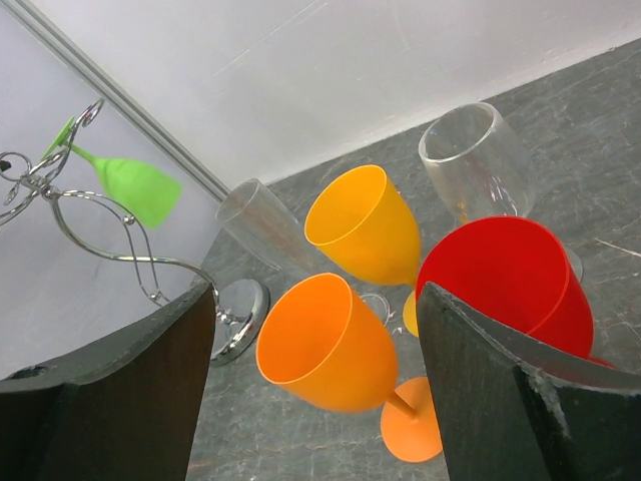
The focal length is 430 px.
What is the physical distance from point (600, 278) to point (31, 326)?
80.6cm

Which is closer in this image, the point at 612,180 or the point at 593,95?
the point at 612,180

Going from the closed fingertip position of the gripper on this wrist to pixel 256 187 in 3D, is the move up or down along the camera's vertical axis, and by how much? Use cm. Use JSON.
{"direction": "up", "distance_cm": 6.3}

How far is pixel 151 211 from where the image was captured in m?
0.598

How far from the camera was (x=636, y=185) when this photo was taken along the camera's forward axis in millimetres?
387

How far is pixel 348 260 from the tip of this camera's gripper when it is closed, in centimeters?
20.0

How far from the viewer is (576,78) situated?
1.732ft

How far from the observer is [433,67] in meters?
0.642

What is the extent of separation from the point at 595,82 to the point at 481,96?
16.5cm

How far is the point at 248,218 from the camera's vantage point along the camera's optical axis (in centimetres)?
37.3

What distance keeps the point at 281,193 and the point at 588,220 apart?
1.846 ft

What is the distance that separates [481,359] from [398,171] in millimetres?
575

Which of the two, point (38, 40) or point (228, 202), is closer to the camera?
point (228, 202)

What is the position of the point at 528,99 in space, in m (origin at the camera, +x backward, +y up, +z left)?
(-0.561, 0.183, -0.270)

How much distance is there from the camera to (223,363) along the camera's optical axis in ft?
2.008

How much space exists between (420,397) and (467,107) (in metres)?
0.249

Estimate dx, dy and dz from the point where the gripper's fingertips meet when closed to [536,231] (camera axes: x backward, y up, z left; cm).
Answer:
(-7.6, 2.2, -11.4)

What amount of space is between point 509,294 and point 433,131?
0.424ft

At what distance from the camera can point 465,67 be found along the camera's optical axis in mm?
626

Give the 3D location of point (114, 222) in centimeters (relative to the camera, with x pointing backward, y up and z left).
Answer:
(-84.8, 3.5, 40.5)

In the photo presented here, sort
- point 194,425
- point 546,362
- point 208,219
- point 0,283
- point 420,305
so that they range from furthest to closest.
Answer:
point 208,219, point 0,283, point 420,305, point 194,425, point 546,362

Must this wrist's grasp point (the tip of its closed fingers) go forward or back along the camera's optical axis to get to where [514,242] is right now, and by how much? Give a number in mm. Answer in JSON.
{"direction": "forward", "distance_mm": 97}

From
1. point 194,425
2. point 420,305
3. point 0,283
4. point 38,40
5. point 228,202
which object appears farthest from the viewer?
point 38,40

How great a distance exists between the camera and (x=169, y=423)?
0.338ft

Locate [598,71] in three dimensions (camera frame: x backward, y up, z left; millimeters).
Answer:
(-511, 201, -331)

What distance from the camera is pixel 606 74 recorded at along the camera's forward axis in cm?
50.0

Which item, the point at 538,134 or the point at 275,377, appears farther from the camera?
the point at 538,134
